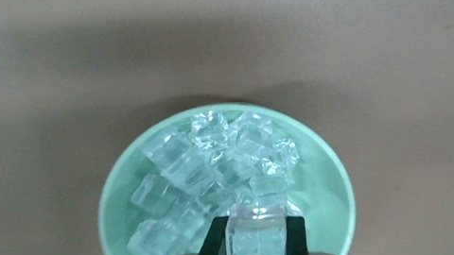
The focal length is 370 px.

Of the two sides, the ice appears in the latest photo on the left.
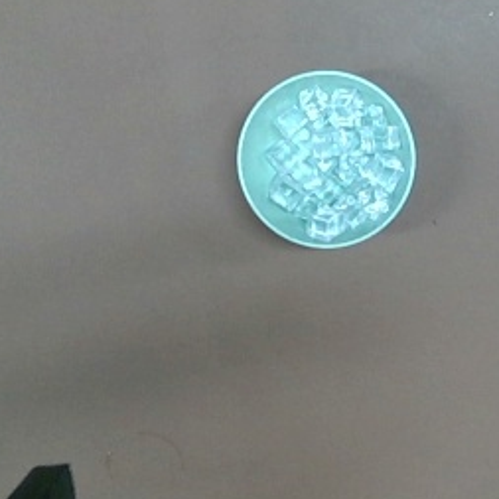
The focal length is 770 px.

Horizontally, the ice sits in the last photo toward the right.
